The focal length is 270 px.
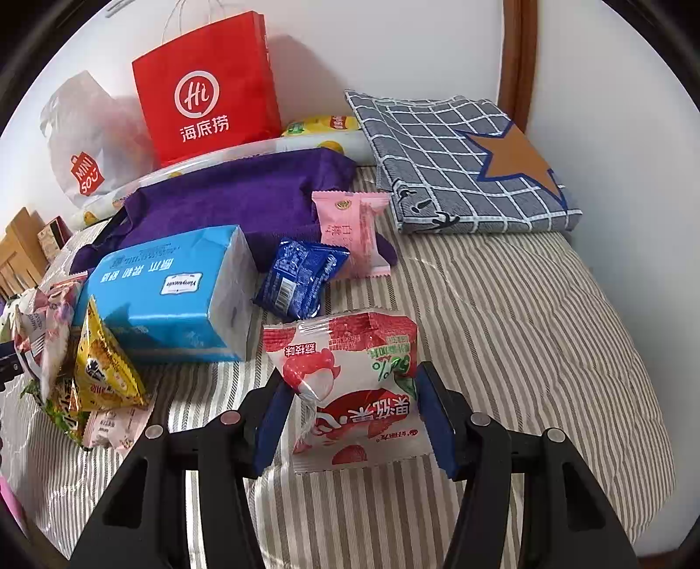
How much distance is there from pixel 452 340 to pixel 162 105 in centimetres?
52.1

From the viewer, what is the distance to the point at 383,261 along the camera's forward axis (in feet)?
0.673

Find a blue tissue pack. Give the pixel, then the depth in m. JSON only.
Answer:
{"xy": [175, 293], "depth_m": 0.128}

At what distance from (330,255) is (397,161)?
142 mm

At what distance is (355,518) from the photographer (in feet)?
0.342

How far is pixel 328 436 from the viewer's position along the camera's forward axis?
0.321 ft

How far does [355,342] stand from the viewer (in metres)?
0.099

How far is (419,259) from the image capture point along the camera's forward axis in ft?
0.748

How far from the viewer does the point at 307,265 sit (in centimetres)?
18.0

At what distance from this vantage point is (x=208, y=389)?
0.150 meters

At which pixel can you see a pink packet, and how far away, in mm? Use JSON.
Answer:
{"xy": [350, 232], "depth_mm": 180}

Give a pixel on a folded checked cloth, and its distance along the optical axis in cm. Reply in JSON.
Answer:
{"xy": [460, 162], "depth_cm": 29.1}

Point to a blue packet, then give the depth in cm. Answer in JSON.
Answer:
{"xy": [302, 280], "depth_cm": 17.9}

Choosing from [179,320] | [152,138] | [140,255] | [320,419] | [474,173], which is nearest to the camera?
[320,419]

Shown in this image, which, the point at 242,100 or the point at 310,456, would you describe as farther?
the point at 242,100

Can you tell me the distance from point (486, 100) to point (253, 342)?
512mm

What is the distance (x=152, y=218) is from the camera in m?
0.300

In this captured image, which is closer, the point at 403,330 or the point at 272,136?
the point at 403,330

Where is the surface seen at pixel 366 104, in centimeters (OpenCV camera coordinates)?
(1.7, -27.0, 30.9)

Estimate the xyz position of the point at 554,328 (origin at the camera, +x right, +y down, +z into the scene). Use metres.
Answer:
(0.165, 0.025, 0.177)

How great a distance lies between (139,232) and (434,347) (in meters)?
0.387
